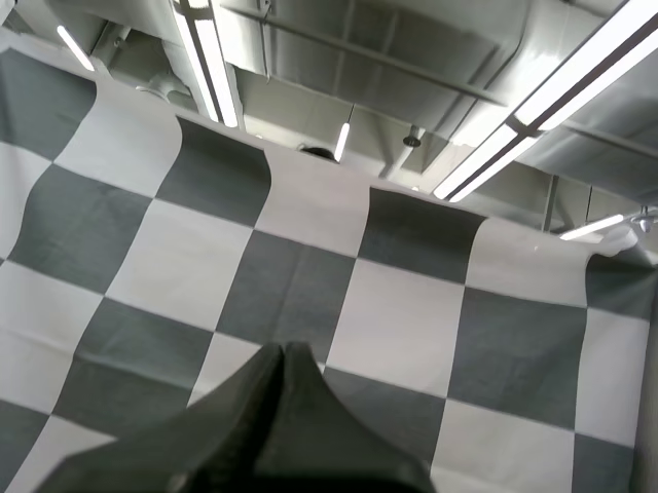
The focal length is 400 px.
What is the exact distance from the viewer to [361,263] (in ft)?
1.866

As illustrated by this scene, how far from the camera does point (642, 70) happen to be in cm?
186.2

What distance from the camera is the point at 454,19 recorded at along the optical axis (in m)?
1.871

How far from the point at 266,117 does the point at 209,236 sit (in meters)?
3.586

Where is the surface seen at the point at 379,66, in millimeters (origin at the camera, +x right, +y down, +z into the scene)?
(280, -1074, 2306)

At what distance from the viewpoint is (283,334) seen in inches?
20.99

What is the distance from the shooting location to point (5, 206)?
567 millimetres

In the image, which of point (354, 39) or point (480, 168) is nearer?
point (354, 39)

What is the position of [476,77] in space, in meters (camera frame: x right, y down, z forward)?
(0.799, -0.956, 2.182)

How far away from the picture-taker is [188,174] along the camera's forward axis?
60.6 cm

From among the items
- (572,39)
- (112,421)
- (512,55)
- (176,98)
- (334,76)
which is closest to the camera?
(112,421)

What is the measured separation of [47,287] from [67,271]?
3.0 centimetres

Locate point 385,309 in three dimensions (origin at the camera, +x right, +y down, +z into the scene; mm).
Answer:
(73, 80, 543)

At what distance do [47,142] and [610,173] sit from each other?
3.158m

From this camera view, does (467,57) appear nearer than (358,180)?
No

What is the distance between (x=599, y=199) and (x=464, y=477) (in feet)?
14.193

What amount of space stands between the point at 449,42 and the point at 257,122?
2.344 meters

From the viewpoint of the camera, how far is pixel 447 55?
209.4 cm

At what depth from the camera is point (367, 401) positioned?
0.501 m

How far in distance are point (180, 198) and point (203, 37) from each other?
2.020 meters

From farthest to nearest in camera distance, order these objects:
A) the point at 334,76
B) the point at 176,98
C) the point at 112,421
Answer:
the point at 176,98
the point at 334,76
the point at 112,421

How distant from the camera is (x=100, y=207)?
1.895ft

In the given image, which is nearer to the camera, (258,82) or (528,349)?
(528,349)
